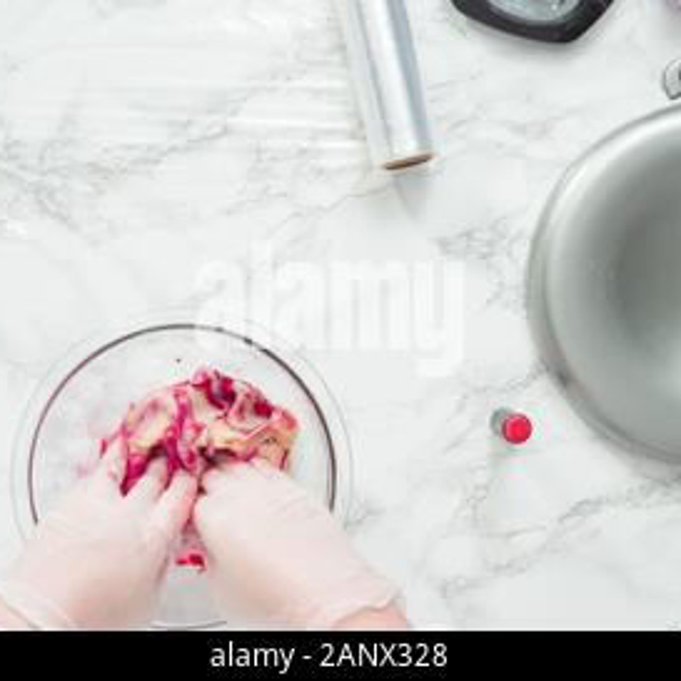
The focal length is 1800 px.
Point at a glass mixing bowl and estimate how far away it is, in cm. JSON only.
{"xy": [145, 370], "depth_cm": 133.3}
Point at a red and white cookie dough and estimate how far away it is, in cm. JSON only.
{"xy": [200, 430], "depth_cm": 129.0}
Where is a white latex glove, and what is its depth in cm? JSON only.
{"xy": [101, 552], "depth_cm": 119.3}
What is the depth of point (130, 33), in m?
1.345
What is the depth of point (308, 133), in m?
1.355
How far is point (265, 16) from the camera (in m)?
1.353
